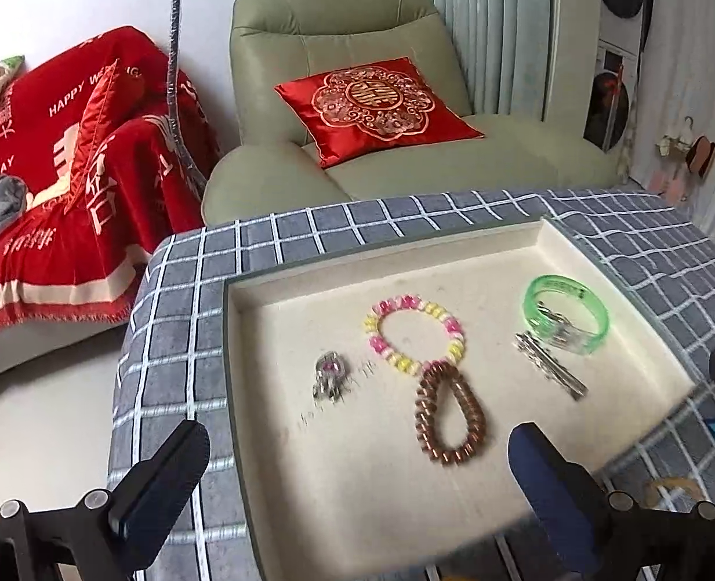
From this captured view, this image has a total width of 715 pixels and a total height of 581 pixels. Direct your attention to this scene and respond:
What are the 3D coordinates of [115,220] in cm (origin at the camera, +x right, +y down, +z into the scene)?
(-50.5, -15.9, 61.9)

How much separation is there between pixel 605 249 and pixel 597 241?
0.050ft

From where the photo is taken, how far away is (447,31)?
1065mm

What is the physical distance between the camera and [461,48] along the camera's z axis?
1086mm

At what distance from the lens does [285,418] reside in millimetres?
199

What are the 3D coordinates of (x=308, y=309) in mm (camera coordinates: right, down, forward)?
(-36, 14, 266)

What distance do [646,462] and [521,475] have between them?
162mm

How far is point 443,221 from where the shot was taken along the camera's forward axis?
36.3 centimetres

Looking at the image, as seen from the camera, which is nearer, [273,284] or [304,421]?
[304,421]

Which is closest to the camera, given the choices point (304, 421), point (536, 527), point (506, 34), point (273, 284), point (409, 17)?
point (536, 527)

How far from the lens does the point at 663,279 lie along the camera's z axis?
0.914 feet

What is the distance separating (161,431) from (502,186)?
66.3cm

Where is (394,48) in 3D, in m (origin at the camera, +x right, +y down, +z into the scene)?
(0.118, -0.798, 0.976)

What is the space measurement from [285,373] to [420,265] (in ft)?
0.464

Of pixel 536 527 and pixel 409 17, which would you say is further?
pixel 409 17

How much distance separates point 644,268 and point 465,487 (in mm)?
311

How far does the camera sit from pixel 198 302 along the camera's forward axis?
280 millimetres

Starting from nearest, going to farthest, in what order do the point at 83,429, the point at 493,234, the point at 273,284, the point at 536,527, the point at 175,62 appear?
the point at 536,527 < the point at 273,284 < the point at 493,234 < the point at 175,62 < the point at 83,429

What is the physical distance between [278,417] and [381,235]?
0.681 feet

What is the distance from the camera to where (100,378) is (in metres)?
0.873

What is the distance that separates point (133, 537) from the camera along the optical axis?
53 mm

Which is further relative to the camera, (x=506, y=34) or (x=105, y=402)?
(x=506, y=34)

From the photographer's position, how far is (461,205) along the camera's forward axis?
0.388 metres
